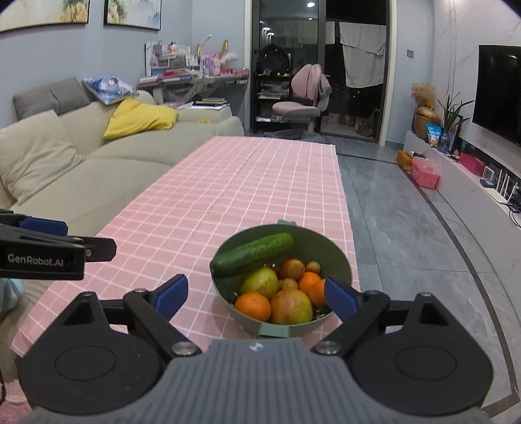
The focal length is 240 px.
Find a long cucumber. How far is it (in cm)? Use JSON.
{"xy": [252, 254], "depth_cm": 32.8}
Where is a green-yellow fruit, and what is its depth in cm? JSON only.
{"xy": [260, 281], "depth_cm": 33.2}
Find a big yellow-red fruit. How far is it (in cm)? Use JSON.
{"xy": [290, 307], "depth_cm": 29.9}
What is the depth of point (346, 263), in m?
0.338
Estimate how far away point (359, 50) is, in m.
2.562
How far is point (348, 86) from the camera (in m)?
2.950
